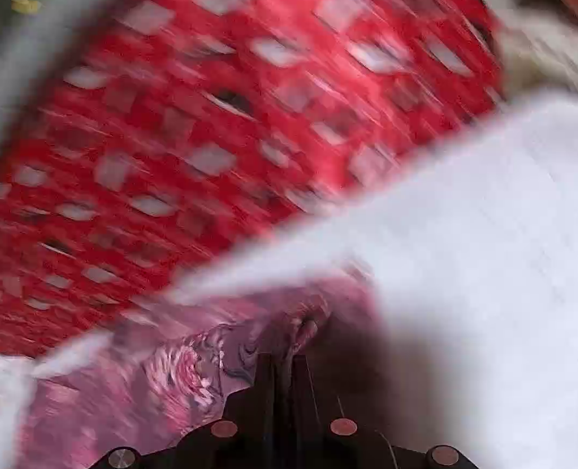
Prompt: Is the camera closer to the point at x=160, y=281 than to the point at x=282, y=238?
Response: no

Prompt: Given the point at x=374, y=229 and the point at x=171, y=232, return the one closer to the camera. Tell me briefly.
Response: The point at x=374, y=229 is closest.

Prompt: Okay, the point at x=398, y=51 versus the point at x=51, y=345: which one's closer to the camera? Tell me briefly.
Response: The point at x=398, y=51 is closer to the camera.

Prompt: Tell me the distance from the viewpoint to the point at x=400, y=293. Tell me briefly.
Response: It's 0.180 m away.

